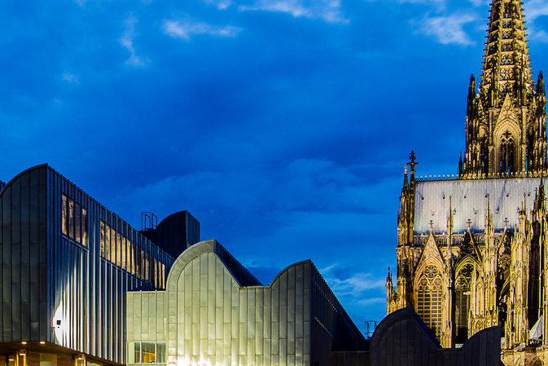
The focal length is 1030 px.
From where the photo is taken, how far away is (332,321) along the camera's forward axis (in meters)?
52.4

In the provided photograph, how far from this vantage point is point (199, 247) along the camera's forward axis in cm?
4517

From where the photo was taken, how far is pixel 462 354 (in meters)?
48.0

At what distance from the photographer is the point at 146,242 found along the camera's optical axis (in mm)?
51011

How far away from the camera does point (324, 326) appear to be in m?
48.2

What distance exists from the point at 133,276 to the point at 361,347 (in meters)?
18.5

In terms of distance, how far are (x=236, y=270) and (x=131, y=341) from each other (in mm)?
6275

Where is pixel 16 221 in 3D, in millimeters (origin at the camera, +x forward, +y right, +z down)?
(36582, -9307, 1377)

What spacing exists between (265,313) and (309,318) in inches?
77.4

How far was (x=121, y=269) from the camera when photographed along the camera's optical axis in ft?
149

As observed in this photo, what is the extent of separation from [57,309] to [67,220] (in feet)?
12.3

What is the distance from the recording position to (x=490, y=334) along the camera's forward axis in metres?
48.9

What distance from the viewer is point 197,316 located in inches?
1769

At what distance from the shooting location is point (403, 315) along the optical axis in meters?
47.9

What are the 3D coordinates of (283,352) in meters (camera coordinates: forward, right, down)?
(44.29, 0.42, 7.37)

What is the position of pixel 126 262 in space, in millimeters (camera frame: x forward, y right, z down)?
(46573, -6762, 3621)
